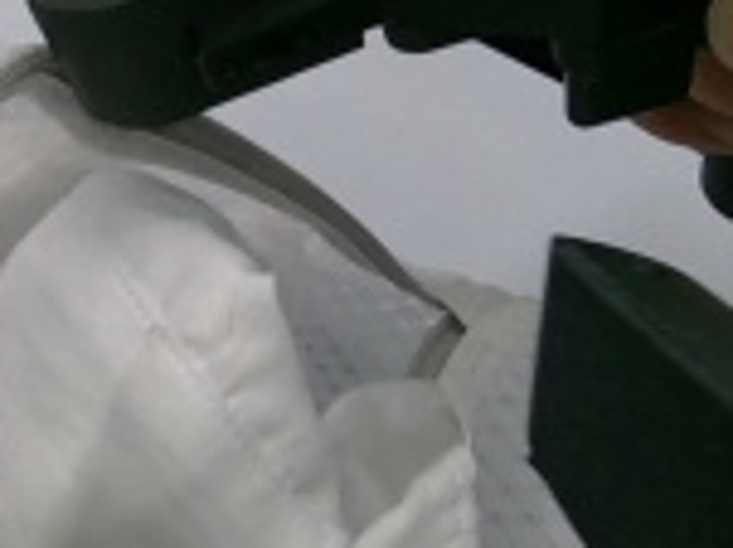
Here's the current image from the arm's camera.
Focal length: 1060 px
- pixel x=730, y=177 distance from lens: 21 cm
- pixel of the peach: no peach in this image
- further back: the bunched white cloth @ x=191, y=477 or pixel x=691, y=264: pixel x=691, y=264
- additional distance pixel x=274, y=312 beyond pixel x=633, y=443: 5 cm
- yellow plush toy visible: false
